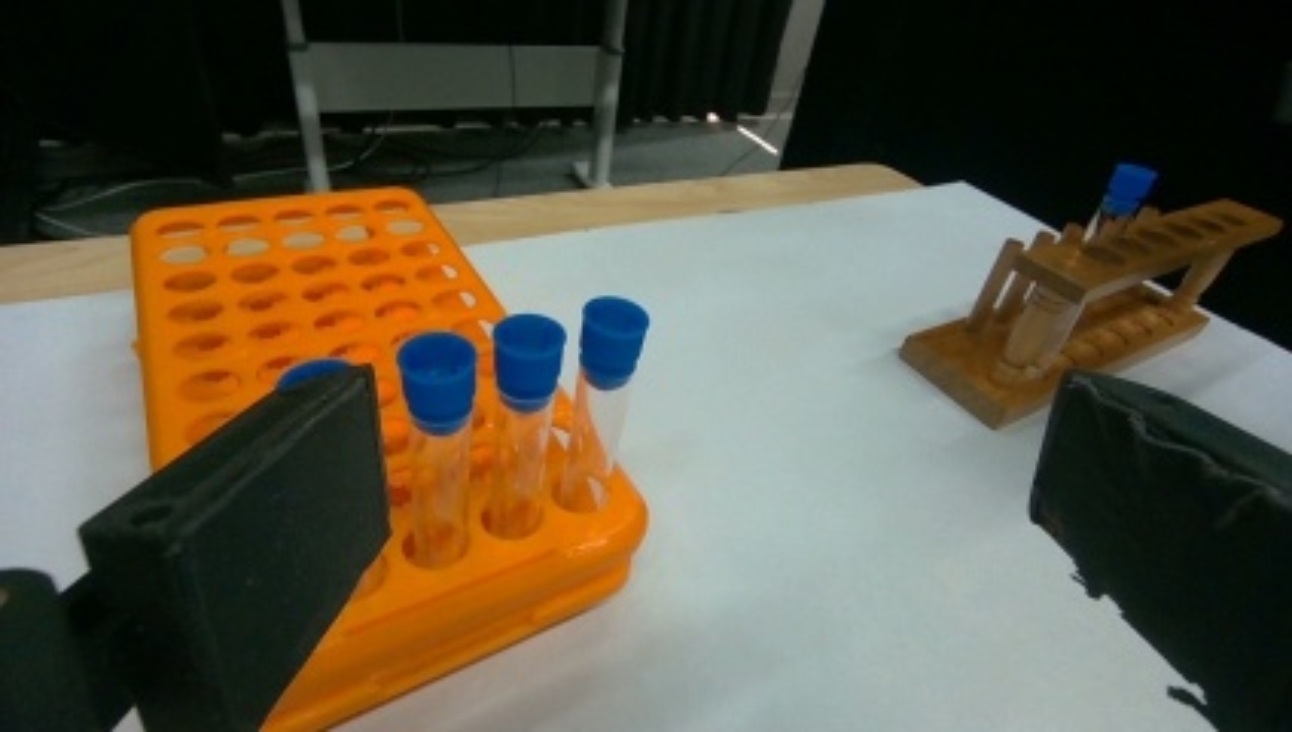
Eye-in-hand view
[request] To get to the blue-capped tube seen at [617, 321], must the orange rack seen at [284, 282] move right or left in the picture?
[reply] right
[request] Is the blue cap seen at [437, 355] too wide for the fingers, given they open to 1 inch?
[reply] nope
[request] In camera terms, the target is the blue cap seen at [437, 355]: what left/right, up/down and forward/back move should the blue-capped tube seen at [617, 321] make to get there? Measure in inches.
[reply] left by 1.5 inches, down by 0.3 inches, back by 0.7 inches
[request] If someone dragged the orange rack seen at [284, 282] to the blue-capped tube, would that drag bring the object closer to the camera or farther from it?
[reply] closer
